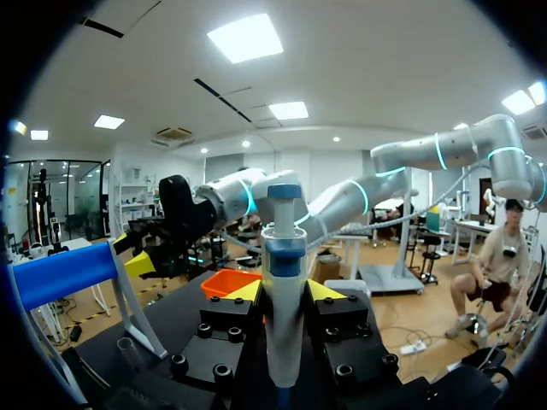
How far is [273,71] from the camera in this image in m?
1.694

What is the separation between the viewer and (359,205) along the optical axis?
0.394 metres

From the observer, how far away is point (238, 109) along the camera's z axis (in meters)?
2.747

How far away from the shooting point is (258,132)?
3.749 metres

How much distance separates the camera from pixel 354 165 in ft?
15.990

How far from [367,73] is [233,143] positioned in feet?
12.787

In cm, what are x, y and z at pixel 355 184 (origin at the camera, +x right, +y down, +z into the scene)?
(17.8, -6.9, 40.9)

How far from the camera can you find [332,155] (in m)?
4.989

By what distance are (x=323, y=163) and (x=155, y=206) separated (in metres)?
4.947

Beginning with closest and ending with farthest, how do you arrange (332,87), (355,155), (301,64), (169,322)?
(169,322), (301,64), (332,87), (355,155)

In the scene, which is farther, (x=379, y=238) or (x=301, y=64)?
(x=379, y=238)

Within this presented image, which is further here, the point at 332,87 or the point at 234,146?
the point at 234,146

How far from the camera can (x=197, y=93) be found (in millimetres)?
2003

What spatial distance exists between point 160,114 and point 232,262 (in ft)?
9.626

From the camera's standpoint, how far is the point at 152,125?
8.723ft

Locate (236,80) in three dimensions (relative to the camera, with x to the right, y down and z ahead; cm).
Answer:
(-59.7, -173.2, 184.6)

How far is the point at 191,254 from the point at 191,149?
369.6 cm

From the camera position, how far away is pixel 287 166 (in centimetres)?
519.5

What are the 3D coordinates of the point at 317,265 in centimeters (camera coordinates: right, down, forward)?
(46.3, 67.7, 228.4)

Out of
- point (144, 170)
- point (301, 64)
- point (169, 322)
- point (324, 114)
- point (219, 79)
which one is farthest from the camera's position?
point (144, 170)

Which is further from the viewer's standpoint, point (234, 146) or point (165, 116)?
point (234, 146)

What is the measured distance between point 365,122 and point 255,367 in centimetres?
390.9

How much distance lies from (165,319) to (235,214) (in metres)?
0.396
